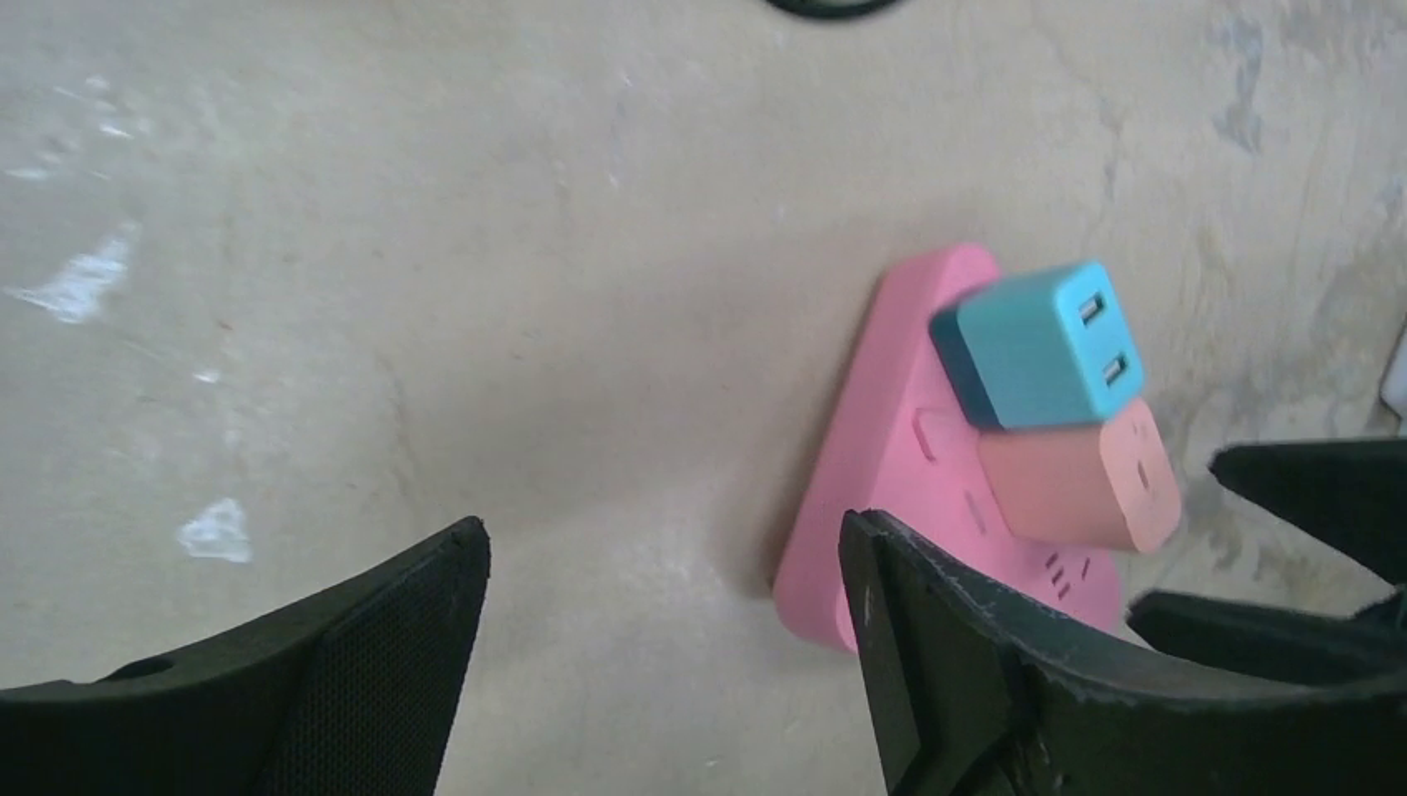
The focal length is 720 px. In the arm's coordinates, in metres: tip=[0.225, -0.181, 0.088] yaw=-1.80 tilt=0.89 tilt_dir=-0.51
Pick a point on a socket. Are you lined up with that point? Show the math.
Socket: at (896, 463)
Where the gripper would land, going straight down: (602, 482)
Error right in the image ≈ 0.078 m
Error up in the image ≈ 0.008 m
Image right, in the arm's axes = (cos(yaw), sin(yaw)) = (cos(-1.80), sin(-1.80)) = (-0.227, -0.974)
Image up, in the arm's axes = (-sin(yaw), cos(yaw)) = (0.974, -0.227)
Move = error right · image right + error up · image up = 0.078 · (-0.227, -0.974) + 0.008 · (0.974, -0.227) = (-0.010, -0.078) m
Goal = tip + move = (0.225, -0.181) + (-0.010, -0.078) = (0.215, -0.259) m
Distance to move = √((-0.010)² + (-0.078)²) = 0.079 m
Lined up (within 0.02 m)? 0.079 ≥ 0.02, so no
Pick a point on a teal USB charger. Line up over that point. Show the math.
Teal USB charger: at (1037, 335)
Where the gripper would land, going straight down: (602, 482)
Error right in the image ≈ 0.100 m
Error up in the image ≈ 0.044 m
Image right, in the arm's axes = (cos(yaw), sin(yaw)) = (cos(-1.80), sin(-1.80)) = (-0.227, -0.974)
Image up, in the arm's axes = (-sin(yaw), cos(yaw)) = (0.974, -0.227)
Move = error right · image right + error up · image up = 0.100 · (-0.227, -0.974) + 0.044 · (0.974, -0.227) = (0.020, -0.107) m
Goal = tip + move = (0.225, -0.181) + (0.020, -0.107) = (0.245, -0.288) m
Distance to move = √(0.020² + (-0.107)²) = 0.109 m
Already lined up (within 0.02 m)? 0.109 ≥ 0.02, so no
